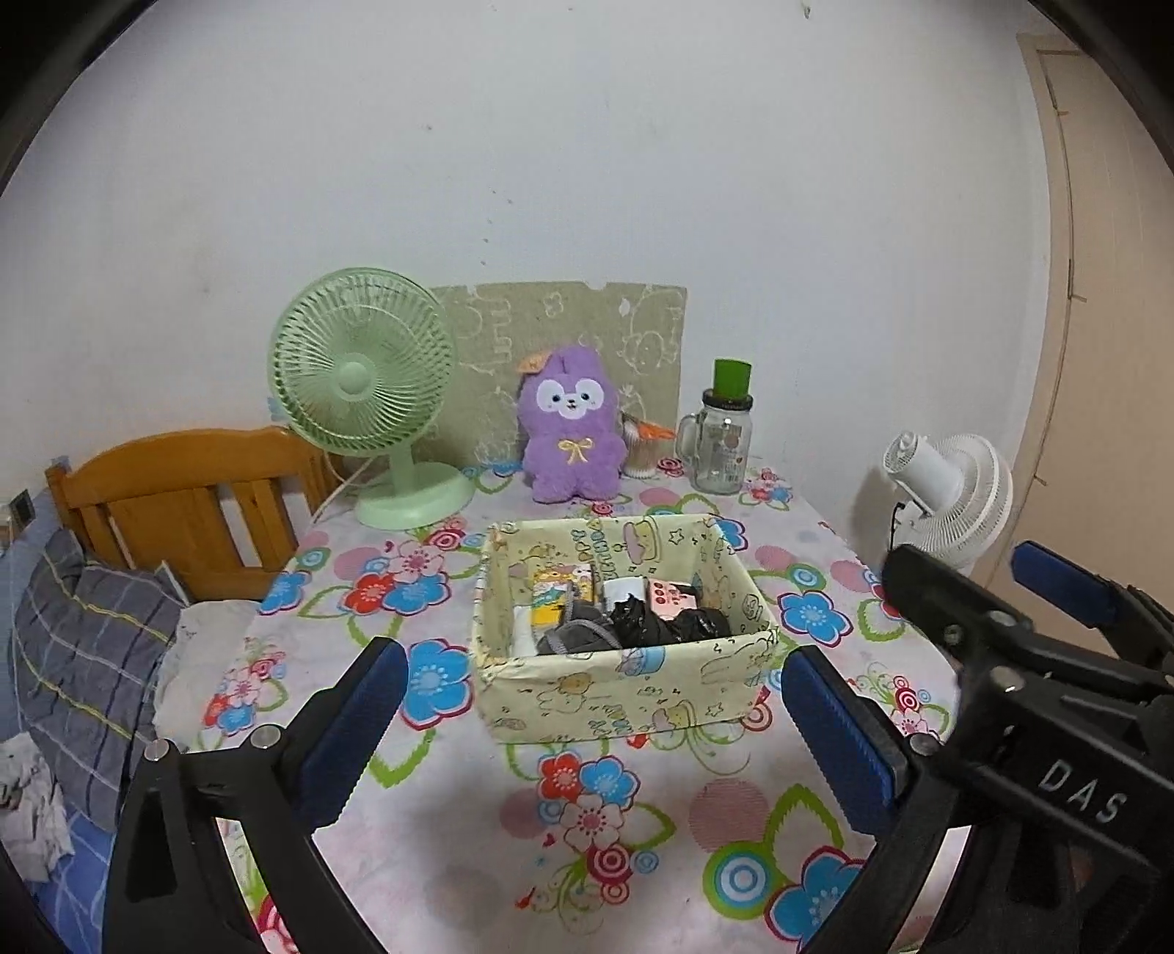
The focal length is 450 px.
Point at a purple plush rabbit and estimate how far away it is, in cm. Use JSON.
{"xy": [569, 405], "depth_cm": 59.8}
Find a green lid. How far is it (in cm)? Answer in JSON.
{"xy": [731, 376], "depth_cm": 57.0}
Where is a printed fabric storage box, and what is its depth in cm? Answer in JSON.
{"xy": [609, 693], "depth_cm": 27.1}
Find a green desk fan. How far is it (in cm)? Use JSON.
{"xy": [360, 352], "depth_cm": 39.5}
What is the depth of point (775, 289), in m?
0.64
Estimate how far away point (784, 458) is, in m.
0.80
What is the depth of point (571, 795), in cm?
26.5
